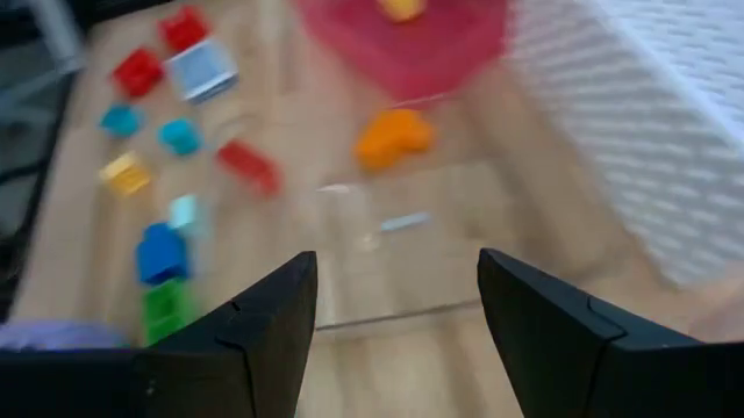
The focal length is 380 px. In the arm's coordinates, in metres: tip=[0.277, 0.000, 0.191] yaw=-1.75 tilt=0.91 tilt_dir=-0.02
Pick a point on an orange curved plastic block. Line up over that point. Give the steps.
Orange curved plastic block: at (399, 134)
Going straight down, the gripper lands at: (439, 370)
Error right in the picture ≈ -0.019 m
Error up in the picture ≈ 0.205 m
Picture right, in the arm's axes = (cos(yaw), sin(yaw)) = (cos(-1.75), sin(-1.75)) = (-0.178, -0.984)
Picture up, in the arm's axes = (-sin(yaw), cos(yaw)) = (0.984, -0.178)
Move = error right * picture right + error up * picture up = -0.019 * (-0.178, -0.984) + 0.205 * (0.984, -0.178) = (0.205, -0.018) m
Goal = tip + move = (0.277, 0.000) + (0.205, -0.018) = (0.482, -0.018) m
Length of the move = sqrt(0.205^2 + (-0.018)^2) = 0.206 m
Already lined up (within 0.02 m)? 0.206 >= 0.02, so no
